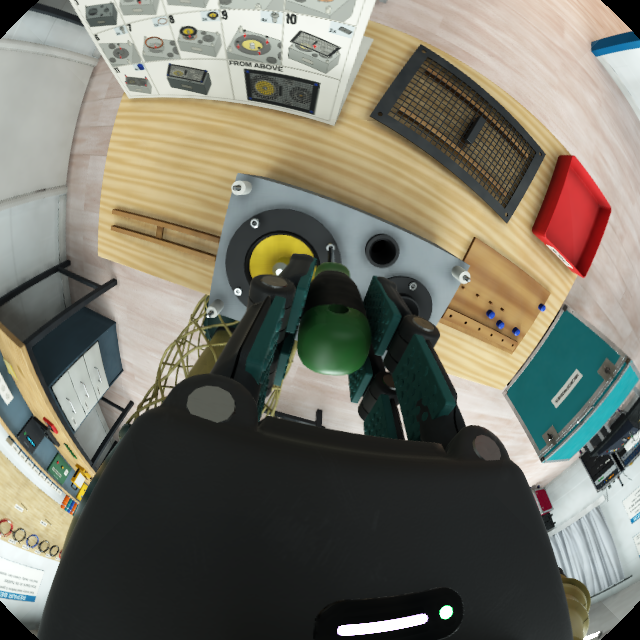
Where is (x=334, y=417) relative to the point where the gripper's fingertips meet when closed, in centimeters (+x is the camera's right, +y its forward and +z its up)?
(10.2, 169.1, -72.7)

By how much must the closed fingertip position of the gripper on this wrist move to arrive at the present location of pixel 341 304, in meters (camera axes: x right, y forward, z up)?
(0.003, -0.018, 0.008)

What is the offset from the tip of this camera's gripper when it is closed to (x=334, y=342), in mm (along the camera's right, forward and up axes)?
(0, -29, -8)

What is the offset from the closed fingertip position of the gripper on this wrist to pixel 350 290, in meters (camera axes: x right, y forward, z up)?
(0.009, 0.001, 0.016)

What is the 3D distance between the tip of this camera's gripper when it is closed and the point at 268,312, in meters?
0.063

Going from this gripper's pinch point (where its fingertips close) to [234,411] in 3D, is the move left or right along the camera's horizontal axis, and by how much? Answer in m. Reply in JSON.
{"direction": "left", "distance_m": 0.020}

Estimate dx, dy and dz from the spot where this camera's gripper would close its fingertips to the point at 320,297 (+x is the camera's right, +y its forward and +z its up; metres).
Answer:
(-0.006, -0.011, 0.012)

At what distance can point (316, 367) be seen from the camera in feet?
0.352

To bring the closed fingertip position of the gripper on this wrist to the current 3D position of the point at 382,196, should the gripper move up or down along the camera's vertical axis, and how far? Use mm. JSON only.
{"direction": "up", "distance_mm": 201}

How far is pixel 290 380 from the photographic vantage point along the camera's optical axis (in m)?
1.654

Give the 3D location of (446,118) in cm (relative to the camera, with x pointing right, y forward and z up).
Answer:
(20.2, 28.5, 32.2)

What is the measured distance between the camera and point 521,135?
27.2cm

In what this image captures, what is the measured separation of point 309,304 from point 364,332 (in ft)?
0.097

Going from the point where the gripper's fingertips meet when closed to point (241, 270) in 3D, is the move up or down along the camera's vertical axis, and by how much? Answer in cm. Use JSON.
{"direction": "up", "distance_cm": 6.2}

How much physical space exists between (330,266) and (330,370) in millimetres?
89

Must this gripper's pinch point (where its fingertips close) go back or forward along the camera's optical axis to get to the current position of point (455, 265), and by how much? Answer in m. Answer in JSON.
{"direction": "forward", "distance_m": 0.164}

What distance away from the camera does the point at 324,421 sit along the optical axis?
6.064 ft

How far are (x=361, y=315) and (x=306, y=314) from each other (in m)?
0.023

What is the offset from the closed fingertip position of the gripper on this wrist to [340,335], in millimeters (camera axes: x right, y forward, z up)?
(2, -30, -5)

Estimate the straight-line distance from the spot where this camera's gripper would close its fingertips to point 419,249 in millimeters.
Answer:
213
